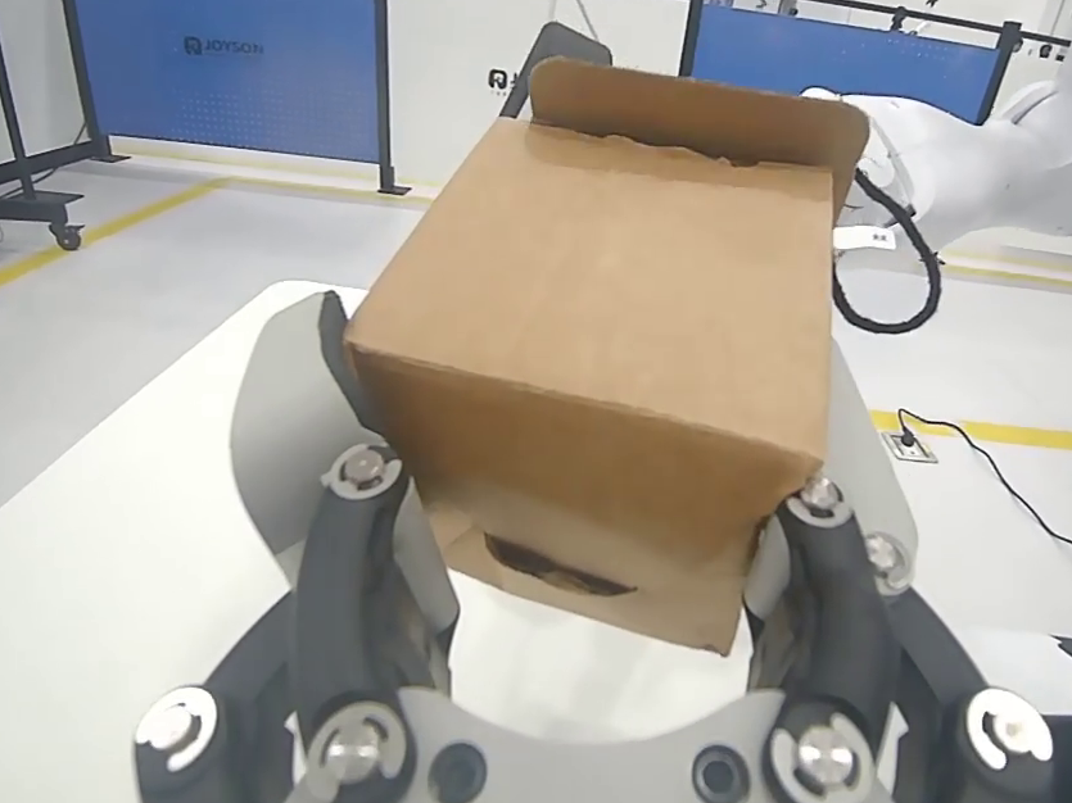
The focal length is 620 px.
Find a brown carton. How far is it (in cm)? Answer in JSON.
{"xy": [589, 353], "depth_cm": 9.4}
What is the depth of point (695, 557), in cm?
10.8
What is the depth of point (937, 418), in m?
1.846
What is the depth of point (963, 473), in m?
1.617
